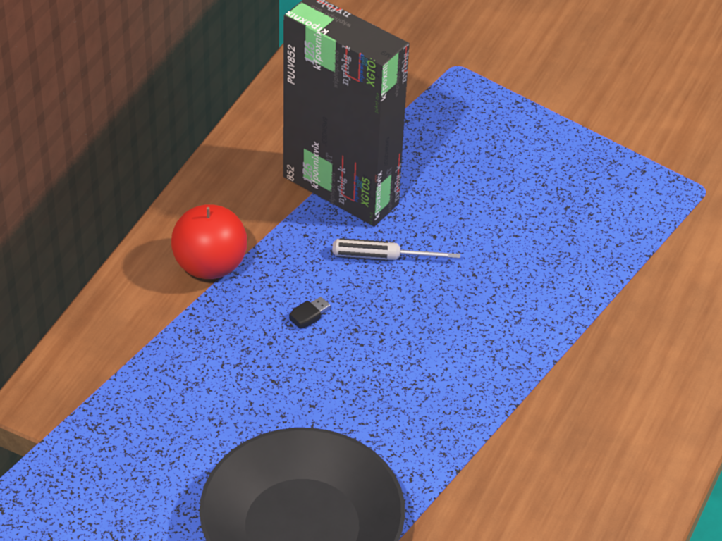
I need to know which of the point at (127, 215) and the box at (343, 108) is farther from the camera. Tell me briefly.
Probably the point at (127, 215).
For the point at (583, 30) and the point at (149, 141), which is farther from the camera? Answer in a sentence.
The point at (149, 141) is further away.
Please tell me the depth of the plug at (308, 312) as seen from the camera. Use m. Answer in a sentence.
It's about 1.54 m away.
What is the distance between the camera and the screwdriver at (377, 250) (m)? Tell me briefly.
Approximately 1.59 m.
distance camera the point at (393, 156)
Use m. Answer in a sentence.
It's 1.59 m away.
